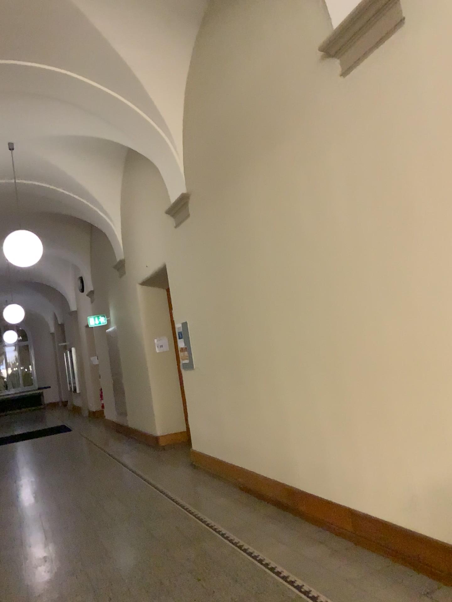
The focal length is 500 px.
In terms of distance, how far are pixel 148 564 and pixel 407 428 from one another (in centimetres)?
209

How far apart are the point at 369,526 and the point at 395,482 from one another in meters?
0.45

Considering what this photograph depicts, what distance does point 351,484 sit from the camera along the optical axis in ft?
11.4

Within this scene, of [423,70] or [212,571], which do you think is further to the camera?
[212,571]

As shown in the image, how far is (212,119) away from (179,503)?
12.3ft

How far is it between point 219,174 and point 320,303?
76.9 inches

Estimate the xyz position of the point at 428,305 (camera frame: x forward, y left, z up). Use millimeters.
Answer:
(2693, -1097, -61)

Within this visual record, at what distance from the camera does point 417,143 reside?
8.66 feet

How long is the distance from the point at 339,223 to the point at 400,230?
1.82ft

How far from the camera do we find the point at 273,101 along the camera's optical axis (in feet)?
12.8

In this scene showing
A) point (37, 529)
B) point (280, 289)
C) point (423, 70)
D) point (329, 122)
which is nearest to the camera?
point (423, 70)

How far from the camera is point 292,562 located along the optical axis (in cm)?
326

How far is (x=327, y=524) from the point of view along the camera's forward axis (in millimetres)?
3689

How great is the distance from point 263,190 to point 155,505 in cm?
315

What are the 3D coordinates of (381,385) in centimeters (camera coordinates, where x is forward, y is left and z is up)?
(310, -97, -57)

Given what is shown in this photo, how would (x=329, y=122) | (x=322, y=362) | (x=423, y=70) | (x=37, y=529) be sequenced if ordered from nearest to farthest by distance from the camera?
(x=423, y=70) < (x=329, y=122) < (x=322, y=362) < (x=37, y=529)

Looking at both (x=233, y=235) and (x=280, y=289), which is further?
(x=233, y=235)

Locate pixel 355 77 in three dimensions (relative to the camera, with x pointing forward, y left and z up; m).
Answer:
(3.04, -0.79, 1.32)

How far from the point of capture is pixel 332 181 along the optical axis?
11.0ft

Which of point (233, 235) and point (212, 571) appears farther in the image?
point (233, 235)

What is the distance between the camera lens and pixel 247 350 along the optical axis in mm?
4711

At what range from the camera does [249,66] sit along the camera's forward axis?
420cm

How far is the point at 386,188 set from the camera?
2.89m
